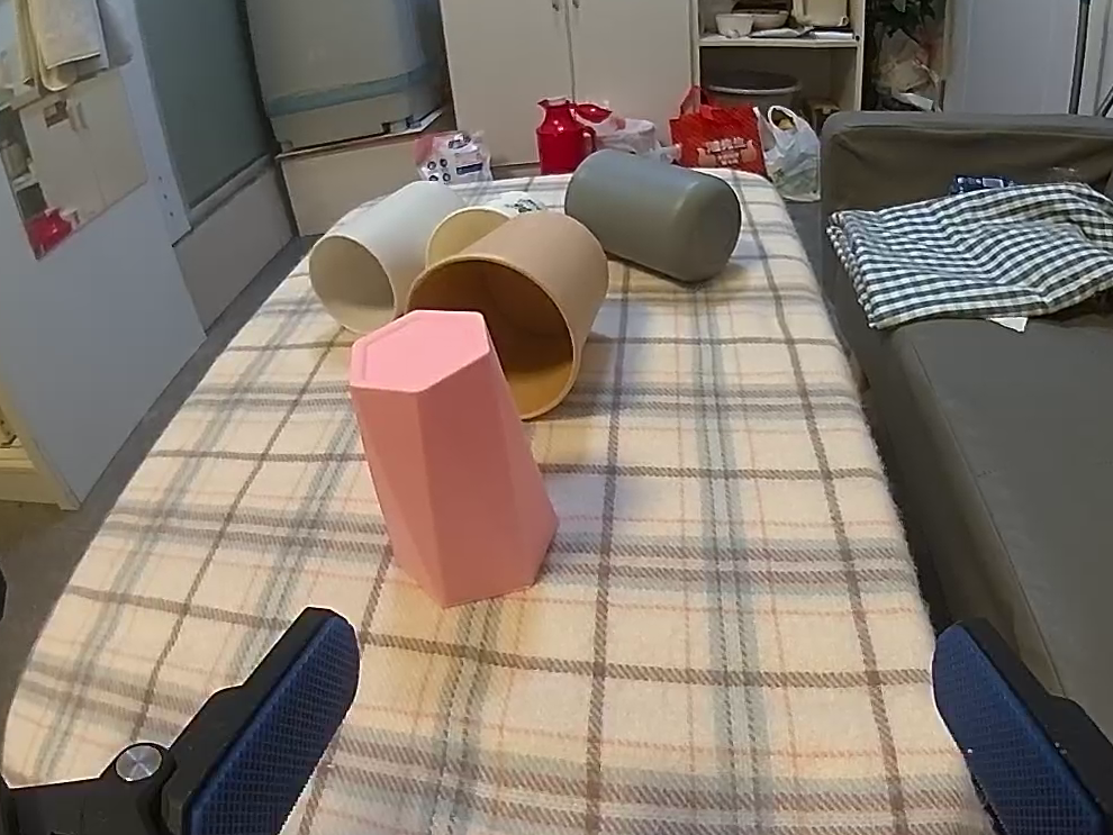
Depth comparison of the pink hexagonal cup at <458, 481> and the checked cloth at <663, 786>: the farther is the pink hexagonal cup.
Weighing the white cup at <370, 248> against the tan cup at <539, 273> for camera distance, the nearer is the tan cup.
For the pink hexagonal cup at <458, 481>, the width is 55 mm.
